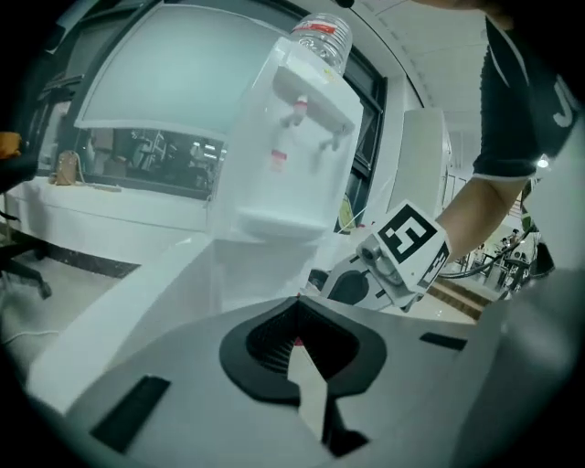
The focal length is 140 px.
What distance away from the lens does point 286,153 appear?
26.0 centimetres

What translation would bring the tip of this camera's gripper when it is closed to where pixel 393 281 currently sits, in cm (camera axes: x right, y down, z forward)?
(11.1, 0.5, 2.8)

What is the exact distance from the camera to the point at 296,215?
1.039 feet

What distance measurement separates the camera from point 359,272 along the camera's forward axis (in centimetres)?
17.4

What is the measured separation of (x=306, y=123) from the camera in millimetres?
254

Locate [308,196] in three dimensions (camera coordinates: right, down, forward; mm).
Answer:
(37, -83, 322)

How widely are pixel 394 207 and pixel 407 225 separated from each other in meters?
1.252

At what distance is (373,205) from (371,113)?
112.8 centimetres

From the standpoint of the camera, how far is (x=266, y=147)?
232 millimetres

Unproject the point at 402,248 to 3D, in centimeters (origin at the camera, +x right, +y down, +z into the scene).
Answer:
(11.7, 1.7, 12.5)

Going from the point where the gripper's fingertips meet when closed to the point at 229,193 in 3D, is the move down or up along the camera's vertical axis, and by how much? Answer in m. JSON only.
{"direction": "up", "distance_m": 0.117}

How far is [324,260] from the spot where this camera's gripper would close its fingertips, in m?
0.832

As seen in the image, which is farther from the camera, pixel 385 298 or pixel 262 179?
pixel 262 179

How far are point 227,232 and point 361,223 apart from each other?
1.381 m

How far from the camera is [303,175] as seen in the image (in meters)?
0.298

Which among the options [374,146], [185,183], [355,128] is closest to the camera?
[355,128]

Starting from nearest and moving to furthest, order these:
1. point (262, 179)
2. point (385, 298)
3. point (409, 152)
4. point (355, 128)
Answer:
point (385, 298)
point (262, 179)
point (355, 128)
point (409, 152)

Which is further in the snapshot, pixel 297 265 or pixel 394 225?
pixel 297 265

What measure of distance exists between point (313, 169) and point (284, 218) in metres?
0.146

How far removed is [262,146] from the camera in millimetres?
227

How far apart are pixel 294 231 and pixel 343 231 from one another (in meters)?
0.751

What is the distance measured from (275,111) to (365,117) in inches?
69.09

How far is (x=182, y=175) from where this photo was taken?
674mm

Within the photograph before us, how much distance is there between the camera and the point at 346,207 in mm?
1013

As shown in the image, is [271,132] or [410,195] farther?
[410,195]

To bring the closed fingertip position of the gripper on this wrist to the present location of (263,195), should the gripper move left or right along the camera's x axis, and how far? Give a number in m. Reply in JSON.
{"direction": "left", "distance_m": 0.064}

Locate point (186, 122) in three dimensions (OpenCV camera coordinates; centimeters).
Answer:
(-63.9, -65.5, 57.2)
